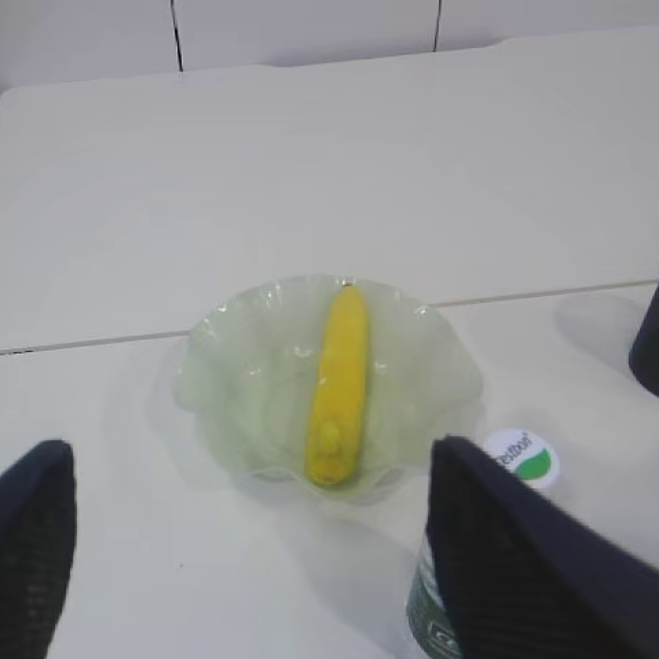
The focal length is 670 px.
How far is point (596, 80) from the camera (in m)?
0.929
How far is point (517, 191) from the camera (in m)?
0.742
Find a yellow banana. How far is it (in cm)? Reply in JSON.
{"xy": [340, 392], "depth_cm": 49.5}
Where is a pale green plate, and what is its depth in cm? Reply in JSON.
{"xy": [248, 370], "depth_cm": 55.4}
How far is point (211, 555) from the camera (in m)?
0.448
